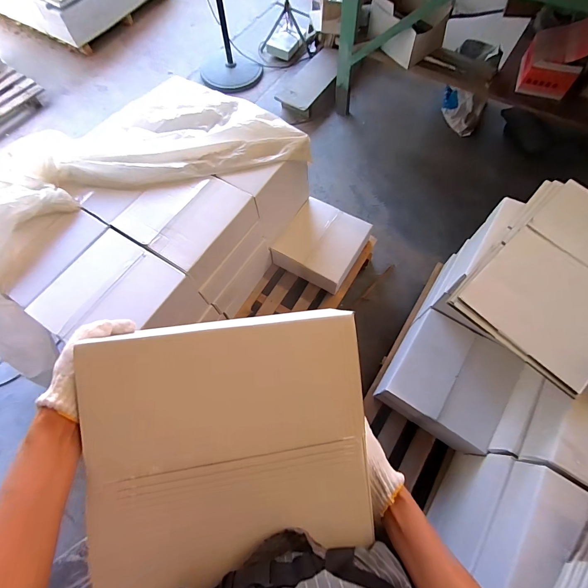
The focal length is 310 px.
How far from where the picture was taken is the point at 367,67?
1.88m

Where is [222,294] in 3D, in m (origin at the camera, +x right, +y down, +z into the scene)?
(-0.258, 0.001, 1.115)

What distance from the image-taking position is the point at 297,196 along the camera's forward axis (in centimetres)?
127.0

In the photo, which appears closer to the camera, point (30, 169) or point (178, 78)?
point (30, 169)

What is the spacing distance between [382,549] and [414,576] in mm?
39

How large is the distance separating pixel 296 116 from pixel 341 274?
110.2cm

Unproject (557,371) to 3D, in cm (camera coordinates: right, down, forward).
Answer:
(60.8, 17.9, 71.3)

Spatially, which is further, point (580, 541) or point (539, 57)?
point (539, 57)

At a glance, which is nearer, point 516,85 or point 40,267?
point 40,267

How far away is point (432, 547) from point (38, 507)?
402mm

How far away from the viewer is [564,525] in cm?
59.4

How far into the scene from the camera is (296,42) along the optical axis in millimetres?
2022

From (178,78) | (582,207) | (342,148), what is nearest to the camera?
(582,207)

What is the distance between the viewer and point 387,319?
1.28 metres

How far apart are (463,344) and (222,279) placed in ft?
2.65

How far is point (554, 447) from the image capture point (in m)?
0.66

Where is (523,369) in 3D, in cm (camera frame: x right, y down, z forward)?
(62.4, 20.4, 83.9)

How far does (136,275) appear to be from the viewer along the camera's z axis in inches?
34.29

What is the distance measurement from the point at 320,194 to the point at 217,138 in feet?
2.50

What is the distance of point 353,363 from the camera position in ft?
1.29

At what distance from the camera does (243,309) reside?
1.30m

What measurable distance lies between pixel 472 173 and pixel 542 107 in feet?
1.44

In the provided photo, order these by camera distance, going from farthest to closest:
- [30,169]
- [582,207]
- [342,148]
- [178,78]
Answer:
[342,148]
[178,78]
[30,169]
[582,207]
